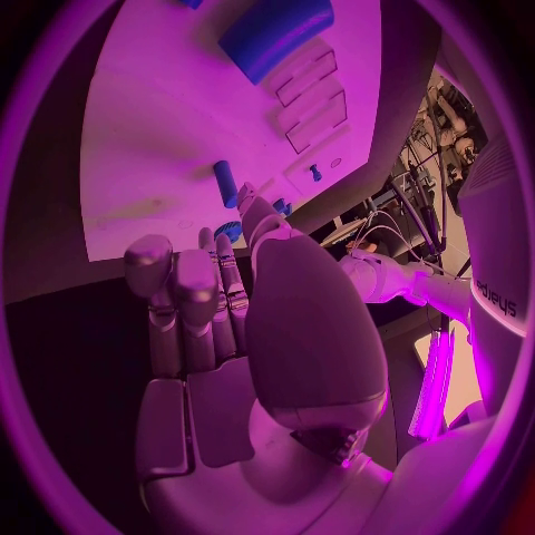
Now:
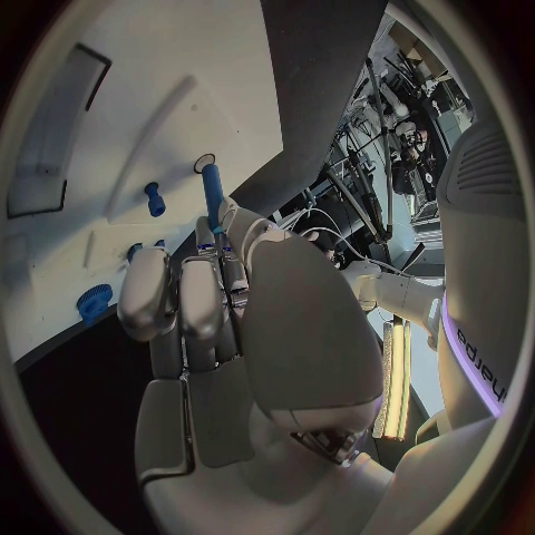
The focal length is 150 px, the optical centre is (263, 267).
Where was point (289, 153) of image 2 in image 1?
[369, 163]
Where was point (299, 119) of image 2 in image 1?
[379, 144]
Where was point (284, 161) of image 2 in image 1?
[364, 169]
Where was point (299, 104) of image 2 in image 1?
[381, 136]
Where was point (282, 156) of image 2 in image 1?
[365, 165]
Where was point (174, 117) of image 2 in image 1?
[338, 137]
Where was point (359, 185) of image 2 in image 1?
[419, 199]
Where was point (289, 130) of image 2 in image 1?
[373, 150]
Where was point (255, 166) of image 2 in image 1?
[351, 170]
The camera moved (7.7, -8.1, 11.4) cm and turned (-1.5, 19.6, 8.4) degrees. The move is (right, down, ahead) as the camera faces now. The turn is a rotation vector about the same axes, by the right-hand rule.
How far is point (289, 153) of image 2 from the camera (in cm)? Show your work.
Same point in image 1: (369, 163)
Lens distortion: too large to triangulate
Depth by eye ≈ 23.0 cm
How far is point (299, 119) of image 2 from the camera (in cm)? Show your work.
Same point in image 1: (379, 144)
Lens distortion: too large to triangulate
Depth by eye ≈ 15.7 cm
